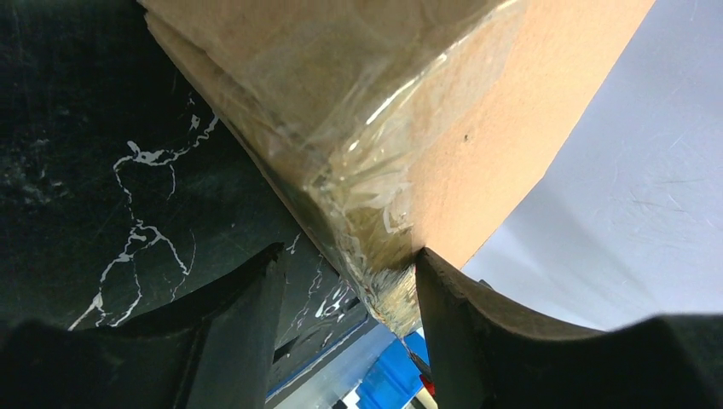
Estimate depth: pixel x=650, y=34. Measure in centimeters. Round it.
about 55 centimeters
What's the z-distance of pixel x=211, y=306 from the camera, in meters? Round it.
about 0.08 meters
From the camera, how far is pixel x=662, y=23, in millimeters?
about 534 millimeters
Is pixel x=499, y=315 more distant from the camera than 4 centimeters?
yes
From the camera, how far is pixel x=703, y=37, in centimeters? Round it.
about 51 centimeters
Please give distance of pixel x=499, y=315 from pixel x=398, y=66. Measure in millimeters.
about 56 millimeters
